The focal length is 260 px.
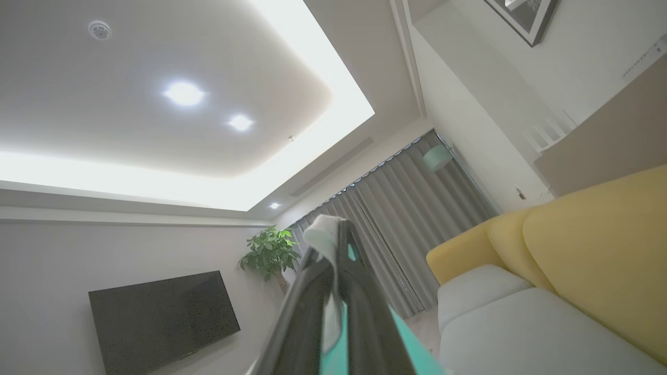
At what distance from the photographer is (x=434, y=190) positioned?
337.1 cm

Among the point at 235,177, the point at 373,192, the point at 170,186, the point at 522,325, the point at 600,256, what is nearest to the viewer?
the point at 600,256

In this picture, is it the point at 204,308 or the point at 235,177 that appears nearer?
the point at 204,308

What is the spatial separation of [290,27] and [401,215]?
253.6 centimetres

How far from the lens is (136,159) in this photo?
2.230 m

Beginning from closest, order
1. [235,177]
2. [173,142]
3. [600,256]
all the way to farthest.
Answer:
1. [600,256]
2. [173,142]
3. [235,177]

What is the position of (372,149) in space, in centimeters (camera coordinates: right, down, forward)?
(55.7, -84.6, 370.2)

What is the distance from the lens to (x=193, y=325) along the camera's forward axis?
7.607ft

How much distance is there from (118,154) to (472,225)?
372.4cm

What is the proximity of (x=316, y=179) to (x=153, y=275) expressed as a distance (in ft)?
7.710

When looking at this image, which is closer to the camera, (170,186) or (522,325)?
(522,325)

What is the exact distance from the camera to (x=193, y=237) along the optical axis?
9.768 feet

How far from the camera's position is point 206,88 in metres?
1.924

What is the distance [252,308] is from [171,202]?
1.481 metres

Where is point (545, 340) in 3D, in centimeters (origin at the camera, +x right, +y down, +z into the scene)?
(63.3, 39.8, 74.6)

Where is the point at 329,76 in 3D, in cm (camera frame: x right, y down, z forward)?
(-4.1, -120.3, 232.9)

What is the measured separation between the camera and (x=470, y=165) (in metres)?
2.899

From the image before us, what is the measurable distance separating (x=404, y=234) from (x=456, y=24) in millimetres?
2405

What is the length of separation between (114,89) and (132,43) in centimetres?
37.6

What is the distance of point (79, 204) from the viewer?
2113mm

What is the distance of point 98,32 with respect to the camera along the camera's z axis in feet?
4.268

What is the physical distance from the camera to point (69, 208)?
2087mm
